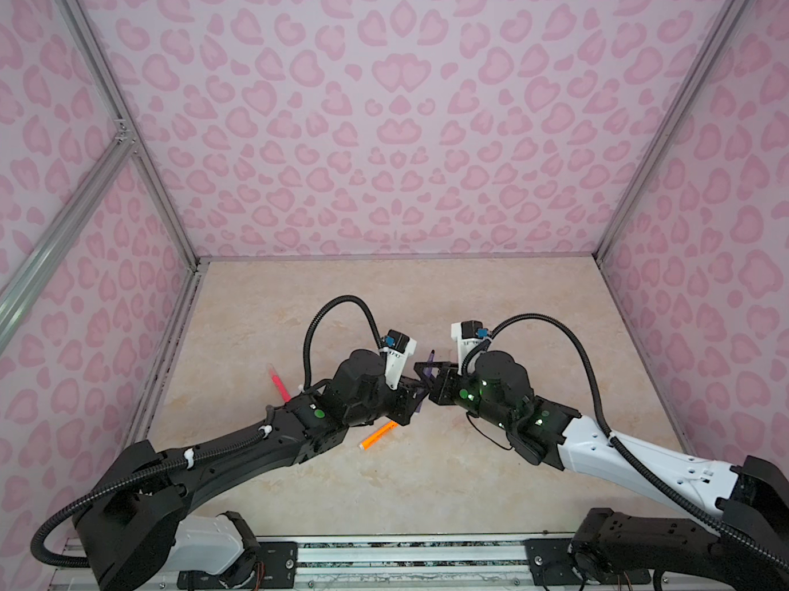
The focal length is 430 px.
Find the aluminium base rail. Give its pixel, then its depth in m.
(324, 564), 0.761 m
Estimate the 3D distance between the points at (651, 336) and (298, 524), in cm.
93.6
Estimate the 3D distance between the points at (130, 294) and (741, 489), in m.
1.117
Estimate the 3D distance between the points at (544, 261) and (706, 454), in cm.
58.0
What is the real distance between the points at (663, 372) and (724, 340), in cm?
20.1
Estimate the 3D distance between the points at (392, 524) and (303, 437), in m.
0.358
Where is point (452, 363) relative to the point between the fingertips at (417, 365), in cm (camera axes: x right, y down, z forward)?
5.0, -1.7, -7.5
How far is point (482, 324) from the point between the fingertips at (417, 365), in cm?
14.7
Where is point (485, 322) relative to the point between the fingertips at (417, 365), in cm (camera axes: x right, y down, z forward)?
10.8, -8.5, -6.8
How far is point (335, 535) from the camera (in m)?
0.794
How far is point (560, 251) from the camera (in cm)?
126.1
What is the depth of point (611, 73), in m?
0.884
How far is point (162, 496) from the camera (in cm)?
42.1
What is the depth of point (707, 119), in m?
0.874
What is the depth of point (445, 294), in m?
1.150
